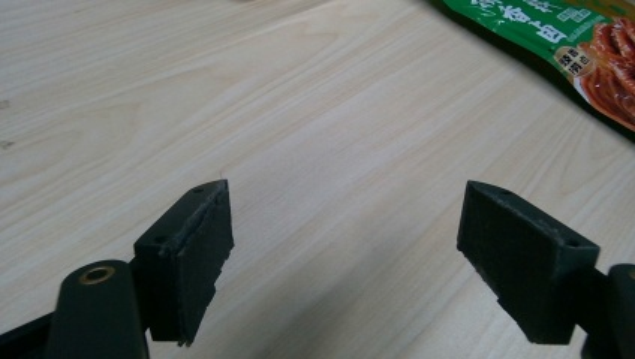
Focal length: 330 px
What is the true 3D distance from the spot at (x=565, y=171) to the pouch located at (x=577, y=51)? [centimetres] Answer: 10.0
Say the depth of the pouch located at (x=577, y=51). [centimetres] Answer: 22.3
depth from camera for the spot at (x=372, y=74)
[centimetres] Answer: 20.6
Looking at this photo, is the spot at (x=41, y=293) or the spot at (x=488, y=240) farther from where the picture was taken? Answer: spot at (x=41, y=293)
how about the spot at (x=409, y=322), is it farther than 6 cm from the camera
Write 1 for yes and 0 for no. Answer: 1
